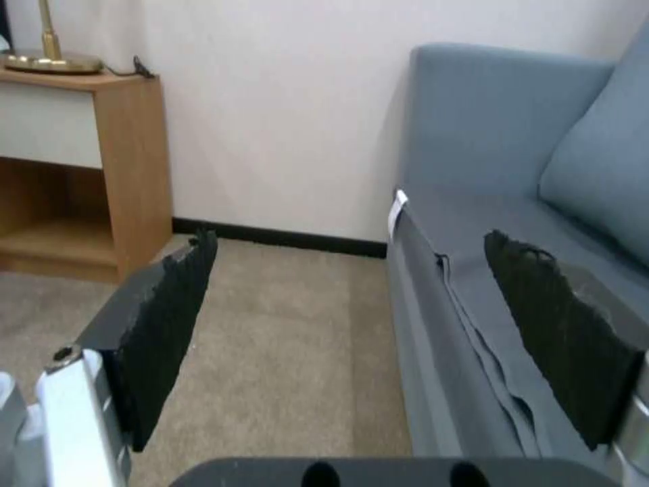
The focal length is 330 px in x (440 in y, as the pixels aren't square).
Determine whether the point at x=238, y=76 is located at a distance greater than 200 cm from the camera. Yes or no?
No.
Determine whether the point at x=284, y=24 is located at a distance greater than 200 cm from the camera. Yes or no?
No.
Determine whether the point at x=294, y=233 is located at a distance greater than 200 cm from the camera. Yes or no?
No.
